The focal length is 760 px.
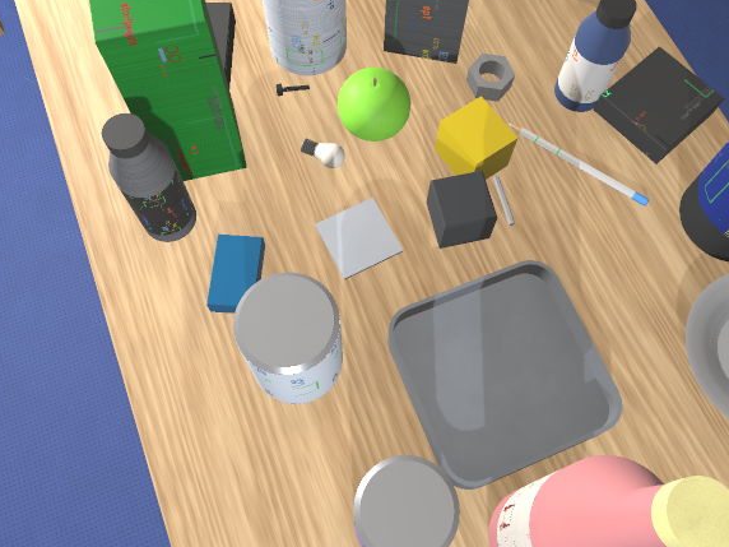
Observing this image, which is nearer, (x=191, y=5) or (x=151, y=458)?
(x=191, y=5)

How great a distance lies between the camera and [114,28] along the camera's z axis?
49.8cm

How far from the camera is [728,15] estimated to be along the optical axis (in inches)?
71.74

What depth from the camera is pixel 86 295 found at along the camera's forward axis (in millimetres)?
1555

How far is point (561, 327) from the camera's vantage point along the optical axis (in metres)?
0.638

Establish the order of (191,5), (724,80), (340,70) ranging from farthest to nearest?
(724,80) > (340,70) > (191,5)

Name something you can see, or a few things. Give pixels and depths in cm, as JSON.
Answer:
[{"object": "box", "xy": [658, 105], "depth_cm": 68.9}, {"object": "pencil", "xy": [581, 165], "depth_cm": 68.8}, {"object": "can", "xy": [405, 511], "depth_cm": 47.2}]

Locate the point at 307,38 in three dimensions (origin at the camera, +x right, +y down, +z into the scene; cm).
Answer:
(-5.1, -21.0, 67.0)

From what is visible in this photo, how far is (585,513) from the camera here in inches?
14.97

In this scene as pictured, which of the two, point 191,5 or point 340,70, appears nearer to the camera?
point 191,5

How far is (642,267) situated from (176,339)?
40.6 cm

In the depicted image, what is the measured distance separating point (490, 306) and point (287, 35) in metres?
0.299

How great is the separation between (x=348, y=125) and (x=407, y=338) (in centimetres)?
19.6

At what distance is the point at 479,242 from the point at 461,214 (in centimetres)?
5.1

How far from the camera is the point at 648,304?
2.129ft

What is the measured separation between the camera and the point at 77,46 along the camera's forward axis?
73.8cm

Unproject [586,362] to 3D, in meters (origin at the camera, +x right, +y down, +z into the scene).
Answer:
(0.184, 0.074, 0.627)

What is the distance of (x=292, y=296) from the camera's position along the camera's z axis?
533 millimetres
